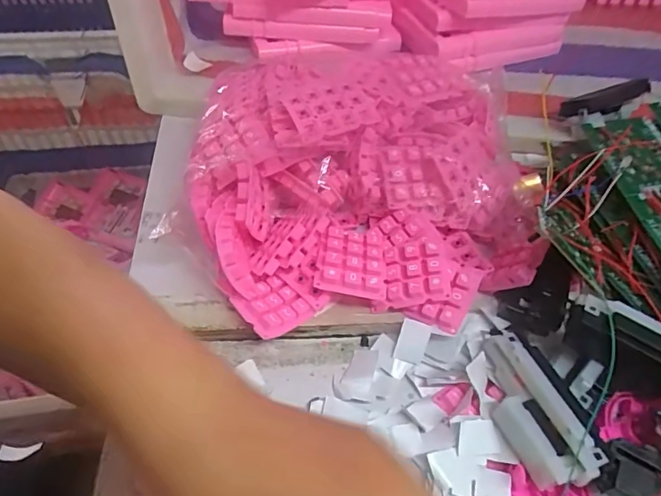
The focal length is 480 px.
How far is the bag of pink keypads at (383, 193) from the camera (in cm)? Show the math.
Endpoints: (186, 241), (547, 241)
Real size: about 28.0 cm
Size in the image = 547 - 186 = 361 px
Depth = focal length * real size / size in the image = 480 * 28.0 / 361 = 37.2 cm
